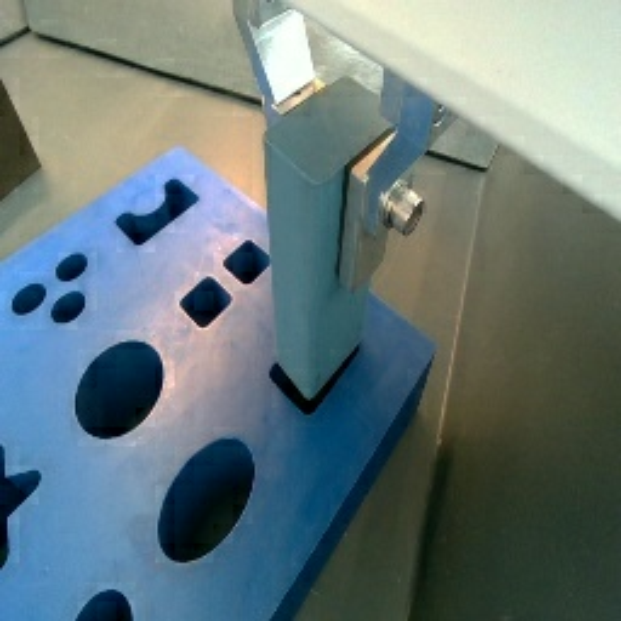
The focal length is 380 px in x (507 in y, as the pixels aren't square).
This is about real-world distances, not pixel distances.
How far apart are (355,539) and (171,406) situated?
0.109 m

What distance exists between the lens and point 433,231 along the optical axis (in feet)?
1.049

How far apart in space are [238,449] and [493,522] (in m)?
0.112

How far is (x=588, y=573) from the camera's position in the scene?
0.346 feet

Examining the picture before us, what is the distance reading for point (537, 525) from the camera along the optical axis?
0.130 m

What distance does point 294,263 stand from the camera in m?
0.139

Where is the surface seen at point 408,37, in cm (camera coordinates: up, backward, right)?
(3.9, -7.2, 2.0)

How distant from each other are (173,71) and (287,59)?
40.0cm

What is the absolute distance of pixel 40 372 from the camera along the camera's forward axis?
0.636 ft

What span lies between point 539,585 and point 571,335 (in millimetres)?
74

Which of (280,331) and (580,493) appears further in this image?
(280,331)

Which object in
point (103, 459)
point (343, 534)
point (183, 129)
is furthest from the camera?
point (183, 129)

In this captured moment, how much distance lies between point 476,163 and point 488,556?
0.291 metres

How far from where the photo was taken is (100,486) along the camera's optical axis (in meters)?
0.164

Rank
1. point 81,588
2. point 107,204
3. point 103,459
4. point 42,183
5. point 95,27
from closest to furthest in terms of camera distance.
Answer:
point 81,588, point 103,459, point 107,204, point 42,183, point 95,27

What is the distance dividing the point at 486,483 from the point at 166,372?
0.158 metres

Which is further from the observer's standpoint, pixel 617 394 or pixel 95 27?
pixel 95 27

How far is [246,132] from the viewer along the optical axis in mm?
401

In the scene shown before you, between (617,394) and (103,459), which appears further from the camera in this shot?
(103,459)

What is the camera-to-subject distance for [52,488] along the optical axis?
0.538ft

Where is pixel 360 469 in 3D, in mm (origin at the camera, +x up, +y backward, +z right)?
(-52, -167, 25)

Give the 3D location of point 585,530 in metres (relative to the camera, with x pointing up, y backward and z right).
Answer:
(-0.048, -0.112, 0.084)

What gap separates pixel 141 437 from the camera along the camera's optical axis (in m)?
0.175
